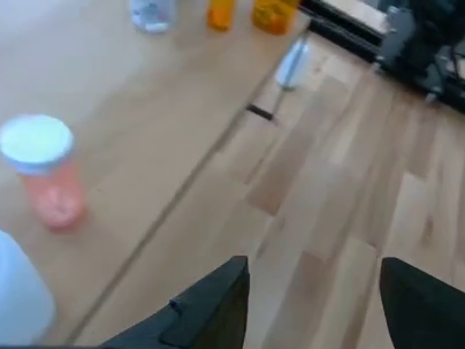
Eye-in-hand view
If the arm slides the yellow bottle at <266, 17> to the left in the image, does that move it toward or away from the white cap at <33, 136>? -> toward
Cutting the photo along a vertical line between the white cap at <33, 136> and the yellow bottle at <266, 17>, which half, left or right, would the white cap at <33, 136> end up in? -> left
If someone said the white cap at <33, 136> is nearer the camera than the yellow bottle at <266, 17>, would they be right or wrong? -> right
